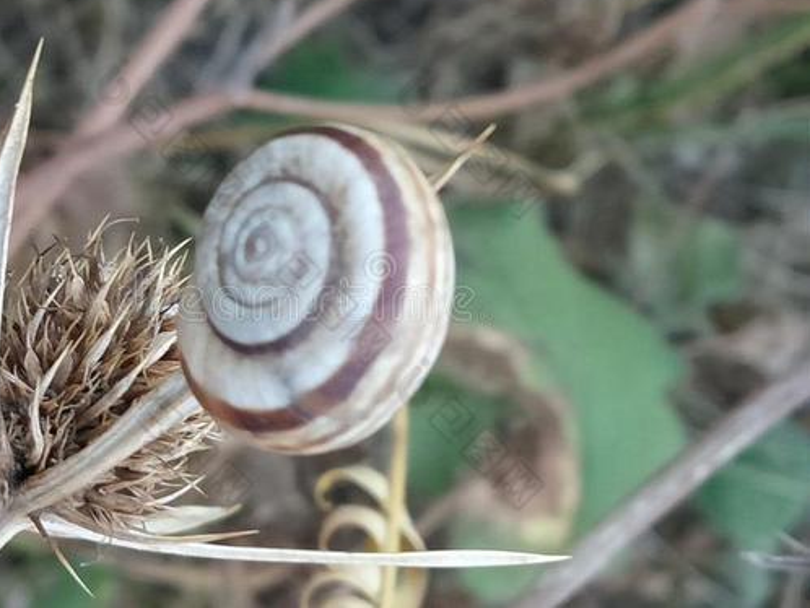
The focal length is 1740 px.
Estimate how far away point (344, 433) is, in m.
0.082
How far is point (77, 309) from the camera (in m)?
0.094
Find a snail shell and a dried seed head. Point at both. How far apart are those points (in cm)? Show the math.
Snail shell: pixel (317, 291), depth ≈ 7.9 cm
Dried seed head: pixel (87, 373), depth ≈ 9.3 cm
Offset across the image ≈ 1.3 cm
Depth offset = 9.3 - 7.9 = 1.4 cm
Straight-line distance = √(offset across the image² + depth offset²) = √(1.3² + 1.4²) = 1.9 cm
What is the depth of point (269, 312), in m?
0.080
